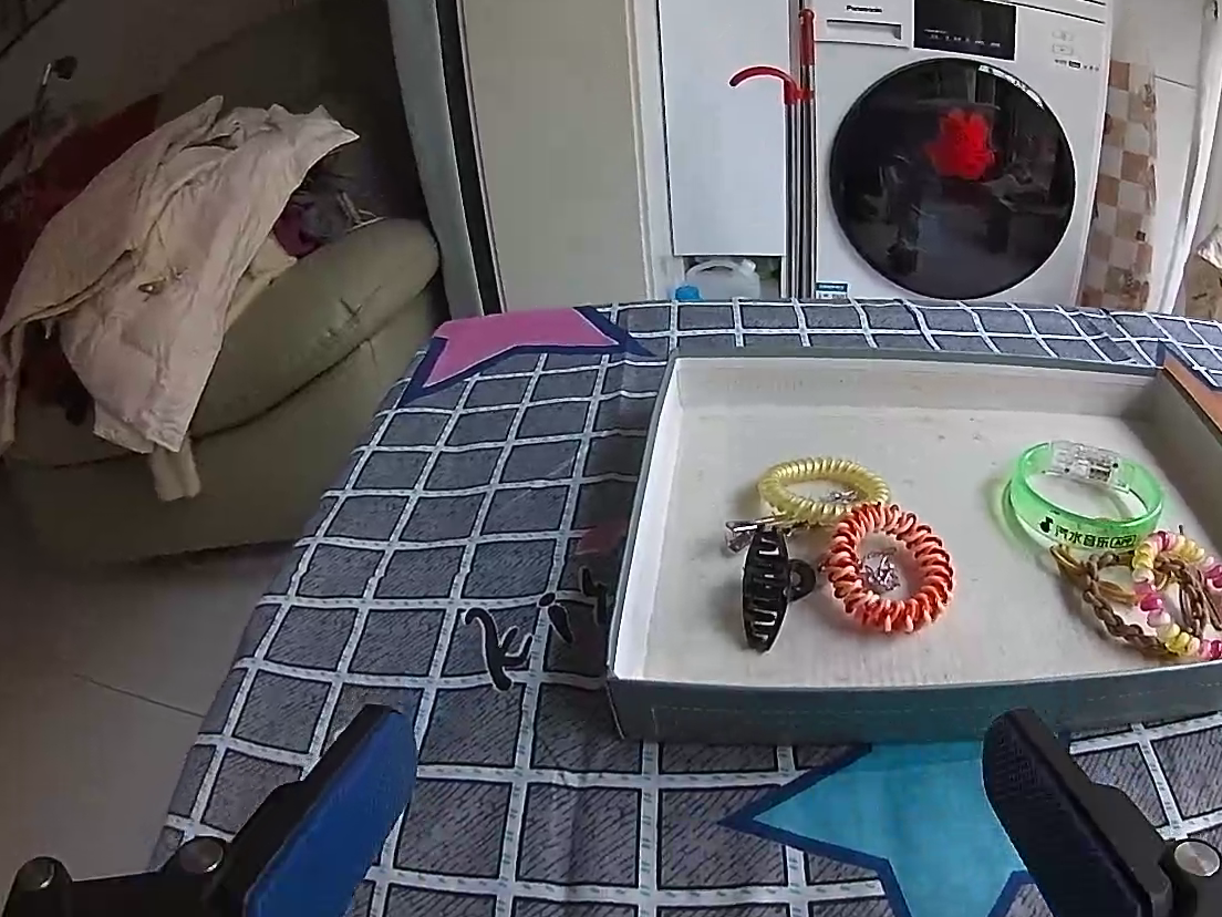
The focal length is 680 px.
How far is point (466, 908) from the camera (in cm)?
17.1
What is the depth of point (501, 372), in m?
0.426
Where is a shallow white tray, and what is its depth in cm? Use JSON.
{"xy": [945, 424], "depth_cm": 34.4}
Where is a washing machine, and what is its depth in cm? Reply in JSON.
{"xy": [958, 100], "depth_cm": 102.0}
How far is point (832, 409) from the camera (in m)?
0.359
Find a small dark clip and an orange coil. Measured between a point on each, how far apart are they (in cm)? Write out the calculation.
Small dark clip: at (774, 579), depth ~ 23.7 cm
Orange coil: at (890, 615), depth ~ 23.4 cm
Difference in the image plane ~ 4.3 cm
Depth difference = 23.7 - 23.4 = 0.3 cm
Straight-line distance = sqrt(difference in the image plane**2 + depth difference**2) = sqrt(4.3**2 + 0.3**2) = 4.3 cm
